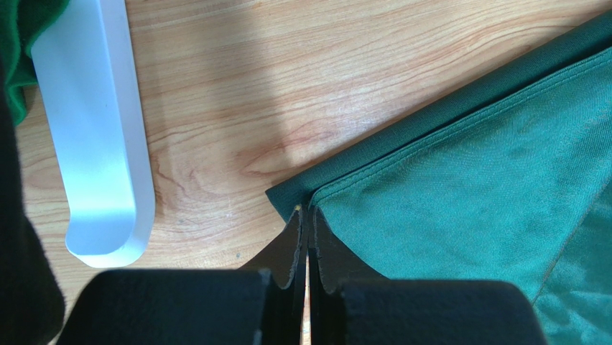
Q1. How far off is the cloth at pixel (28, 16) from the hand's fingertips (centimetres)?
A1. The cloth at pixel (28, 16) is 12.9 centimetres away.

